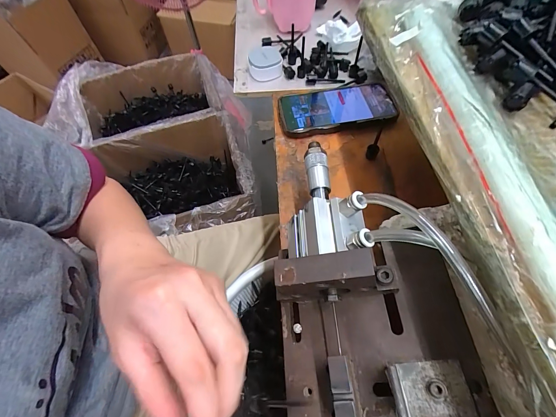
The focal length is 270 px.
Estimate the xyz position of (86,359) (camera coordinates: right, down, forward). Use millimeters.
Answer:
(-195, 154, 274)

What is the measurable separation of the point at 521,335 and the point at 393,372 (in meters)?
0.070

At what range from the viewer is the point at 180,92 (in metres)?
1.010

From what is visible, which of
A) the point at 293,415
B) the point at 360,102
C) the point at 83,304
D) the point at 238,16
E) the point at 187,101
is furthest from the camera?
the point at 187,101

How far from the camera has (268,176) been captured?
1.343 m

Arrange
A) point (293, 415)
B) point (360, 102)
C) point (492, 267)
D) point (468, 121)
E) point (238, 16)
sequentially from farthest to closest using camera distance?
point (238, 16) → point (360, 102) → point (293, 415) → point (468, 121) → point (492, 267)

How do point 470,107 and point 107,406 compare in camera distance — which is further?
point 107,406

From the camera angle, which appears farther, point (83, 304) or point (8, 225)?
point (83, 304)

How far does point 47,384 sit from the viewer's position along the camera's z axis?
0.201 m

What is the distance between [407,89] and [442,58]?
3.4 cm

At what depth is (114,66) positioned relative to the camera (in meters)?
0.942

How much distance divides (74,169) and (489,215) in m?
0.339

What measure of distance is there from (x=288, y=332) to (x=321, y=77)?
38.3 centimetres

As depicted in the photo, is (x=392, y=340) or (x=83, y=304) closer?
(x=392, y=340)

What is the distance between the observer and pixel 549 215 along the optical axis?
0.478 feet

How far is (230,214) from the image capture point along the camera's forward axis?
2.114ft

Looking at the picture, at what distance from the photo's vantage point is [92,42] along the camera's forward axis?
143.7 cm

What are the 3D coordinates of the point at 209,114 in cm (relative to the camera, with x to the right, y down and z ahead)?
(-20.0, -27.3, 78.1)

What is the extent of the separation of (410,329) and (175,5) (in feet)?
3.559

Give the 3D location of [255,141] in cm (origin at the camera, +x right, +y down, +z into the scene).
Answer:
(-10.9, -32.2, 130.7)

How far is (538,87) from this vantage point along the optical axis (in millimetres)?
196

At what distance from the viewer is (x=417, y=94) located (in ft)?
0.726

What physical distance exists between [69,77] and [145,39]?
105.6cm
